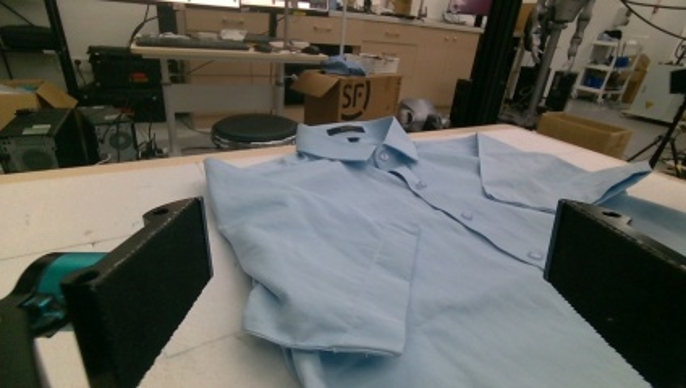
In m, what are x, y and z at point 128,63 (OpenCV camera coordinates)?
(-1.459, -0.884, 2.365)

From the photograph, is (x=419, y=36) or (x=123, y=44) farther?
(x=419, y=36)

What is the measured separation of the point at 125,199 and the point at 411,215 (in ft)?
0.86

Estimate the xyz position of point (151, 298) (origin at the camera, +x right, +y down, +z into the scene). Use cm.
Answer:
(-3.7, 2.0, 6.8)

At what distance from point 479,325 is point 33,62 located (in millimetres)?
3155

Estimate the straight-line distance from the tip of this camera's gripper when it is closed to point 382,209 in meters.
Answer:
0.22

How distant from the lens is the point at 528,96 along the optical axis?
3513mm

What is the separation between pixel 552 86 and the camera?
3.63 meters

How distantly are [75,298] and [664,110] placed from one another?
17.428 ft

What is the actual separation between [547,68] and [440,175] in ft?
11.75

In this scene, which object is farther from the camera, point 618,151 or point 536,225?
point 618,151

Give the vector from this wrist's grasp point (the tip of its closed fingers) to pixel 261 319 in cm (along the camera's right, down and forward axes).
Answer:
(-5.3, 5.8, 7.0)

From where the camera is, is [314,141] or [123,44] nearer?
[314,141]

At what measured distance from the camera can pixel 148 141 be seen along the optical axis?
197.8 centimetres

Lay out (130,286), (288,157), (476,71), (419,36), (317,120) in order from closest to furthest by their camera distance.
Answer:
(130,286), (288,157), (476,71), (317,120), (419,36)

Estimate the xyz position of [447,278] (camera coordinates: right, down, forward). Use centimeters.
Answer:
(7.4, 6.1, 25.2)

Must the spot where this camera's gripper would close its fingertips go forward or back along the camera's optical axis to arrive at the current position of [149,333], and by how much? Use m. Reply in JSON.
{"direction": "back", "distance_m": 0.046}

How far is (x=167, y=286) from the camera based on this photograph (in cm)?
7.4

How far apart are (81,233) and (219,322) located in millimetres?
150

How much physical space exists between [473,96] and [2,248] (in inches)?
59.76

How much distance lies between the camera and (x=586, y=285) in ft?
0.27

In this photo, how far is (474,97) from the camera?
1463 millimetres

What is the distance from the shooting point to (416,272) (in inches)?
10.13

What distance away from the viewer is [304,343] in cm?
17.2

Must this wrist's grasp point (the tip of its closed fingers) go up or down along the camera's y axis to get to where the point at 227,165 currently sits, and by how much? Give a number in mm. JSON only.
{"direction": "up", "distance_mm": 34}

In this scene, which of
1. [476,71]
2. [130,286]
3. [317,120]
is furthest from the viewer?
[317,120]

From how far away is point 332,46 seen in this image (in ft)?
8.80
